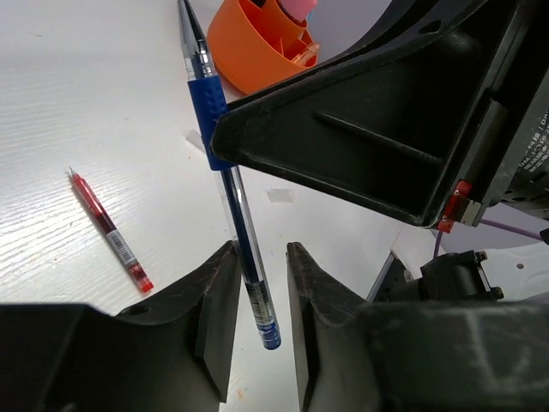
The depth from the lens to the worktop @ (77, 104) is 31.4 centimetres.
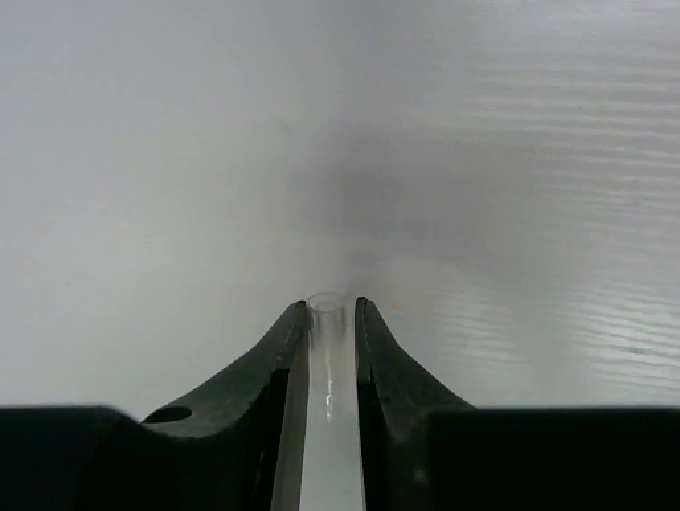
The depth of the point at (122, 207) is 20.7 centimetres.
